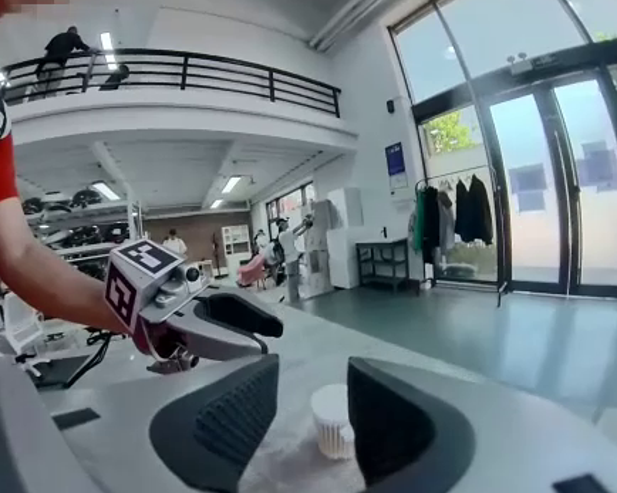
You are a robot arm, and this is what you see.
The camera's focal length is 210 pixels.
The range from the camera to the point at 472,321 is 1489 mm.
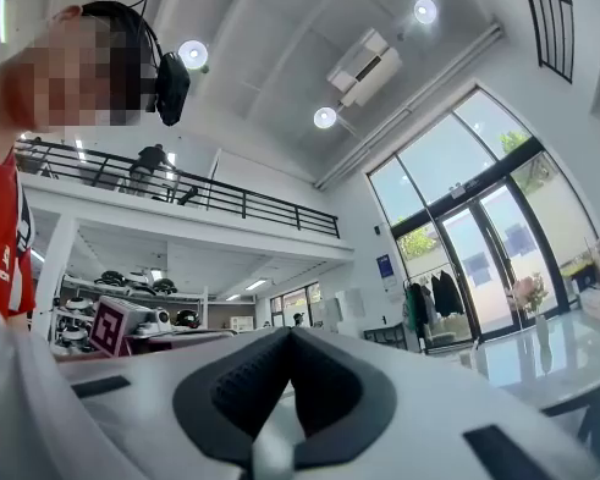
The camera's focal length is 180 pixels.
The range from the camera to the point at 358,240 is 3916 mm.
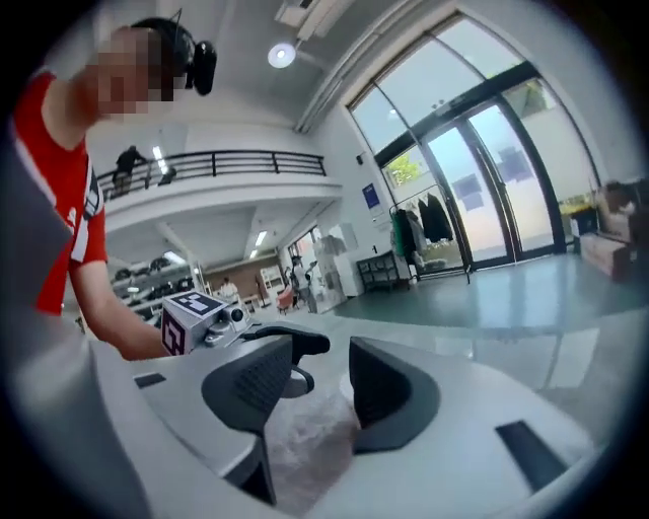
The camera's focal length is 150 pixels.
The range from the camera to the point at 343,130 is 2618 mm.
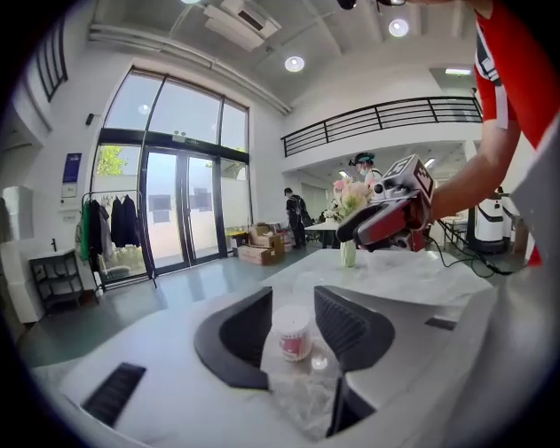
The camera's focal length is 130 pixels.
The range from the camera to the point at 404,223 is 155 mm.
